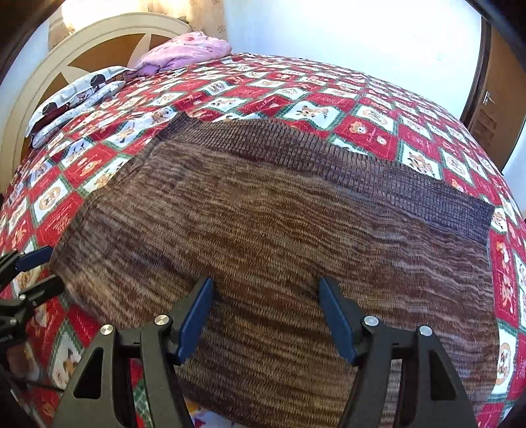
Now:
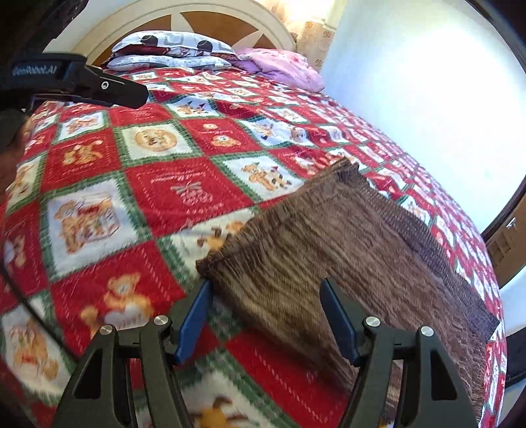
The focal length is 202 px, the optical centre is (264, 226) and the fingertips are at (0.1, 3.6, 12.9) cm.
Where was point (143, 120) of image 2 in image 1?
[44, 188]
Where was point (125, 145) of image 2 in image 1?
[35, 214]
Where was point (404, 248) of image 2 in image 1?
[237, 164]
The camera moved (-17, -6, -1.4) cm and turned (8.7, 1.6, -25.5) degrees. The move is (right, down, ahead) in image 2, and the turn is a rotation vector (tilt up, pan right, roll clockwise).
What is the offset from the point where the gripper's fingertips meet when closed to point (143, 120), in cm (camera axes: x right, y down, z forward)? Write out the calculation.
In image 1: (44, 188)
Lens distortion: too large to triangulate
Depth by eye ≈ 21.1 cm
Right of the camera ≈ -16.6 cm
Down from the camera ≈ -14.4 cm
From the fingertips = (right, down, depth) − fingertips = (-16.6, -14.4, 21.1) − (0.1, 3.6, 12.9) = (-16.7, -18.0, 8.2) cm
Between the fingers? no
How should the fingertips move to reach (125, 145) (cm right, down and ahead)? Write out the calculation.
In image 1: (35, 214)
Lens distortion: too large to triangulate
Depth by eye ≈ 16.9 cm
Right of the camera ≈ -15.2 cm
Down from the camera ≈ -8.8 cm
From the fingertips = (right, down, depth) − fingertips = (-15.2, -8.8, 16.9) − (0.1, 3.6, 12.9) = (-15.3, -12.4, 4.0) cm
Between the fingers? no
